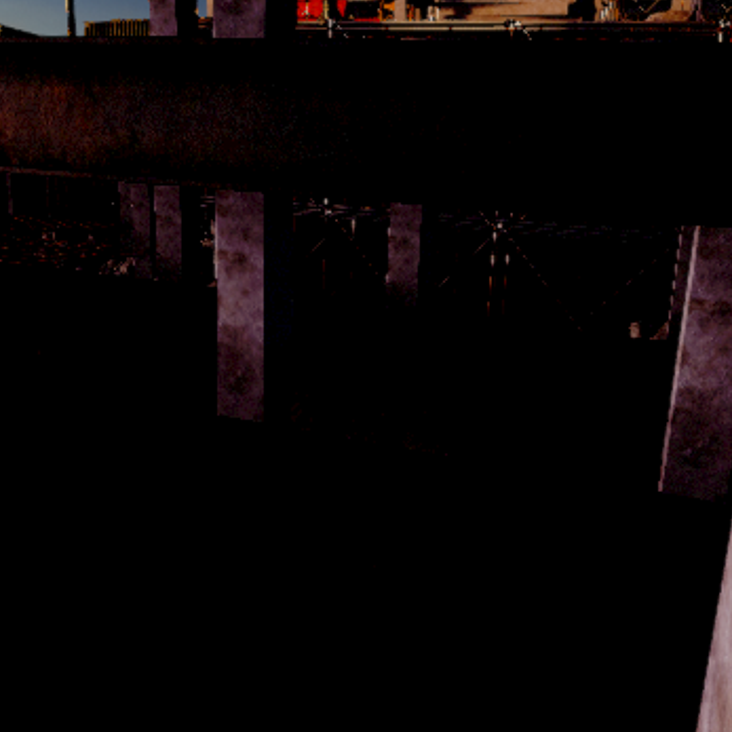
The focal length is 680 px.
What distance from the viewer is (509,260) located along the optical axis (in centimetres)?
1560

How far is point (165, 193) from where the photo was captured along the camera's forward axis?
45.7ft

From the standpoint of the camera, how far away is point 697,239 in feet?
18.6

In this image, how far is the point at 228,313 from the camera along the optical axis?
25.8 feet

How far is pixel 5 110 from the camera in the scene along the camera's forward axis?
2.31 metres

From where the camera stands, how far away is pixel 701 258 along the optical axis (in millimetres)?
5669
